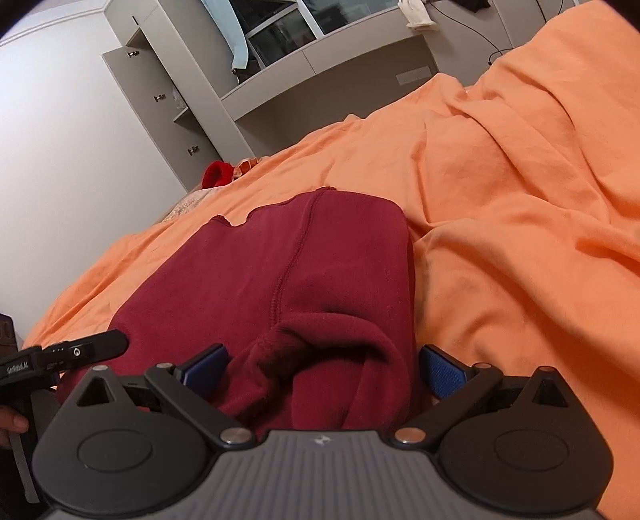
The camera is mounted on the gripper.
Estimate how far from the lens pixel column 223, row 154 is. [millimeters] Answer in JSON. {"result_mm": 2039}
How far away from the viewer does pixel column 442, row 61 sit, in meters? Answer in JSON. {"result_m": 1.19}
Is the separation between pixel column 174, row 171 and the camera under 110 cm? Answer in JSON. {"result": false}
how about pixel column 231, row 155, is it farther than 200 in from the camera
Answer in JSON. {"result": false}
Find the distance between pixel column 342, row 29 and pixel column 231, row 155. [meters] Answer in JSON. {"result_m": 1.23}
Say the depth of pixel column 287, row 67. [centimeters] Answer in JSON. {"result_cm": 148}
